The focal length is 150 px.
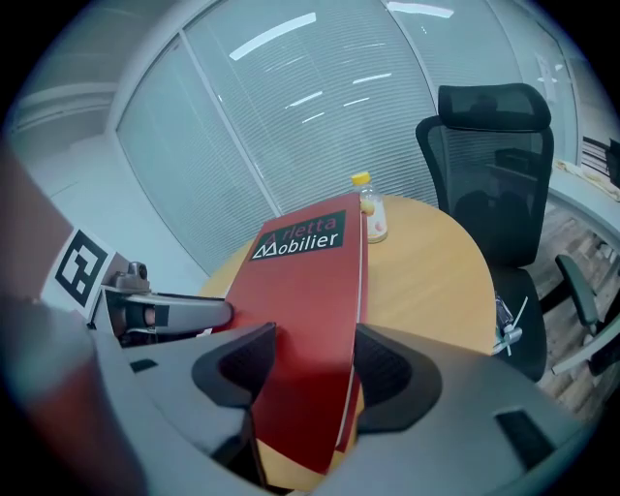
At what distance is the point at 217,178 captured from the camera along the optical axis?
2.596 ft

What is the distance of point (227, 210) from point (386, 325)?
3.555ft

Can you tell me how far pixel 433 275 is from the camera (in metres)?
0.216

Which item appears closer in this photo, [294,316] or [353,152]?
[294,316]

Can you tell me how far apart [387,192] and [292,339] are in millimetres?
909

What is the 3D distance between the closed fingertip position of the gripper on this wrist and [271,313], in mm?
28

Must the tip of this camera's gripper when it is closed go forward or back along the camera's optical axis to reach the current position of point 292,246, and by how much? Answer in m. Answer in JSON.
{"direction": "forward", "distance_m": 0.034}

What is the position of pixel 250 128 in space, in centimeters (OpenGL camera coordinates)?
(-34.2, 66.1, -62.9)

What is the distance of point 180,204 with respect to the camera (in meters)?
0.879

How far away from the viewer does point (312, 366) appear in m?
0.082

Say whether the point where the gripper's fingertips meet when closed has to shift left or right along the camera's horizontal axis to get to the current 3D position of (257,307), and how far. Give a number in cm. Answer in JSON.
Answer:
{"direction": "left", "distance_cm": 4.3}

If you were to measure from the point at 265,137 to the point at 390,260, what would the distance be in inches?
33.26

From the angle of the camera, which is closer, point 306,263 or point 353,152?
point 306,263

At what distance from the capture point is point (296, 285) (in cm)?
11.8

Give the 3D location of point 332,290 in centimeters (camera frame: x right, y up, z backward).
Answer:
(1.4, -3.0, -10.5)

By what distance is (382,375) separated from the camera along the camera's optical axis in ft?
0.179

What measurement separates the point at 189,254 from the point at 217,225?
54.3 cm

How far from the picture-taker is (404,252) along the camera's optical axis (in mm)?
290

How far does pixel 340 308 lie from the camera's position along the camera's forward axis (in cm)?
9.6

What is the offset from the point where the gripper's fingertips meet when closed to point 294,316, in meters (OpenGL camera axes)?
(-0.008, 0.002, 0.001)

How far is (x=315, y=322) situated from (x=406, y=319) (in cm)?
17.2

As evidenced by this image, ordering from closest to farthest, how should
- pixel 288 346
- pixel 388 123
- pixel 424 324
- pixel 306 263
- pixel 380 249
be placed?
pixel 288 346 < pixel 306 263 < pixel 424 324 < pixel 380 249 < pixel 388 123

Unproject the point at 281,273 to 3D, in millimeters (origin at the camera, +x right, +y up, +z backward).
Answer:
(-29, -22, -130)

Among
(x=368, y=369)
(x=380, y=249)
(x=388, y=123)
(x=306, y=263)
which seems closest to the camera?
(x=368, y=369)

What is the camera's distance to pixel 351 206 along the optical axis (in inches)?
5.38

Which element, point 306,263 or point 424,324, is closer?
point 306,263

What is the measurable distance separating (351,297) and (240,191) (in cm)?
97.8
